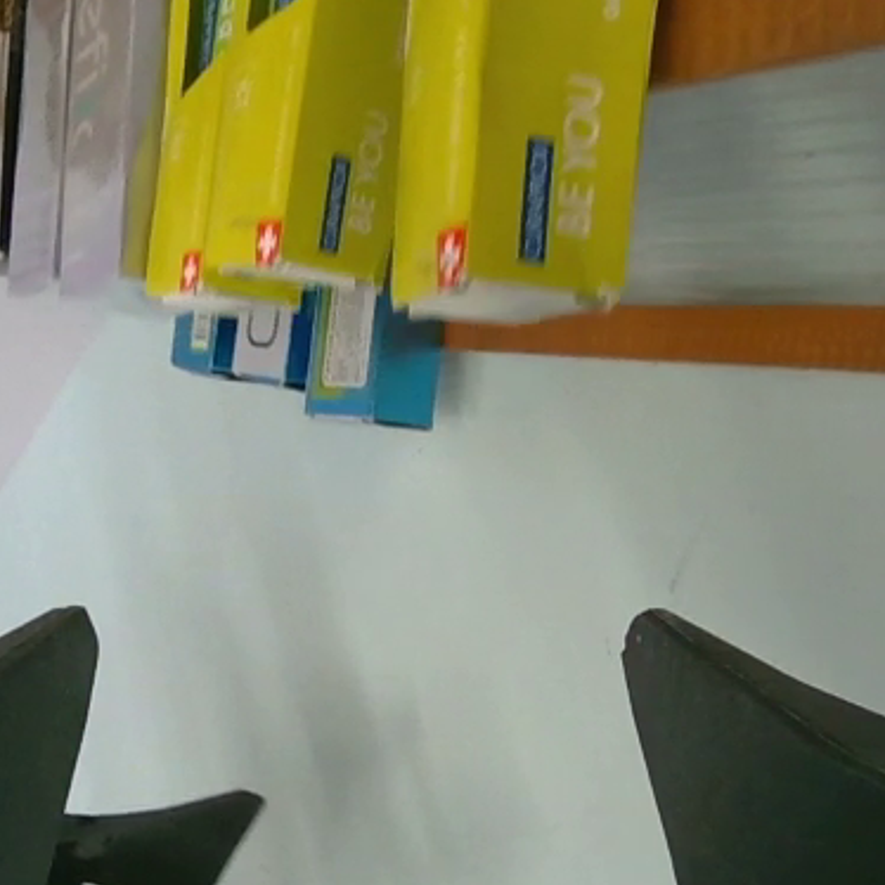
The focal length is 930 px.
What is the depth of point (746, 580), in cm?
32.0
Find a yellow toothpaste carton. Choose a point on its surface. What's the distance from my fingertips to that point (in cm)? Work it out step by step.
Where the fingertips would meet: pixel (358, 625), depth ≈ 14.9 cm
Yellow toothpaste carton: pixel (526, 86), depth ≈ 16.2 cm
Forward = object depth − fingertip depth = 16.2 − 14.9 = 1.3 cm
Right of the fingertips ≈ 2.9 cm
Down from the fingertips ≈ -9.3 cm
Straight-line distance = √(forward² + right² + down²) = √(1.3² + 2.9² + (-9.3)²) = 9.8 cm
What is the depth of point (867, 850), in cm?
7.8
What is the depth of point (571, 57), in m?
0.163
